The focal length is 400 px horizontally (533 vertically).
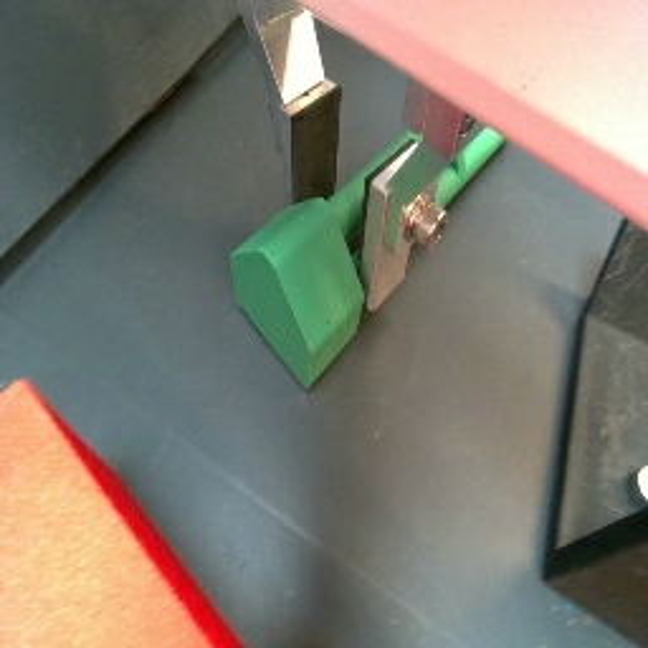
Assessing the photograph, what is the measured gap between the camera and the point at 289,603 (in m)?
0.112

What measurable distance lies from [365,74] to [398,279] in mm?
119

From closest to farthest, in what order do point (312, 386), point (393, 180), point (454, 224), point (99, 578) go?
1. point (99, 578)
2. point (393, 180)
3. point (312, 386)
4. point (454, 224)

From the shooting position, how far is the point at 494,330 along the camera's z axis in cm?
15.2

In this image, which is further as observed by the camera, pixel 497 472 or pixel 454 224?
pixel 454 224

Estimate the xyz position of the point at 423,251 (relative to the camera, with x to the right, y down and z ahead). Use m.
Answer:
(0.046, -0.024, 0.168)

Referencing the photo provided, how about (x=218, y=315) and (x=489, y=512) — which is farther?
(x=218, y=315)

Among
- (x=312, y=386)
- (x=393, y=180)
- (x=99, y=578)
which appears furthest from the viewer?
(x=312, y=386)

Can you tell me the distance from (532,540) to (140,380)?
0.443 feet

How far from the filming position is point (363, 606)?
11.2cm

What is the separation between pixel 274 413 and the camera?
5.37 inches

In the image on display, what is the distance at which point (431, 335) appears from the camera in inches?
5.93

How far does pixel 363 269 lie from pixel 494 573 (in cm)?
8.1

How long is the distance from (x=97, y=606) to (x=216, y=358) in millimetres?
82

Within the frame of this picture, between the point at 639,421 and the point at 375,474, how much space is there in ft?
0.291

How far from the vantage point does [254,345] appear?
0.483 feet

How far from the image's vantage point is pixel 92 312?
152mm

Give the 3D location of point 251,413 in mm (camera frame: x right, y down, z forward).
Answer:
(-22, 22, 136)

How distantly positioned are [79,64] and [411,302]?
162 millimetres

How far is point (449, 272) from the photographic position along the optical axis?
16.4 centimetres

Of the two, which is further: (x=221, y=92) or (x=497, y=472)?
(x=221, y=92)

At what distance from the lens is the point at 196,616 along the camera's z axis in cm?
7.4

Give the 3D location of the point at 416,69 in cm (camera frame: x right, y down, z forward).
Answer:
(1.6, -3.1, 6.3)
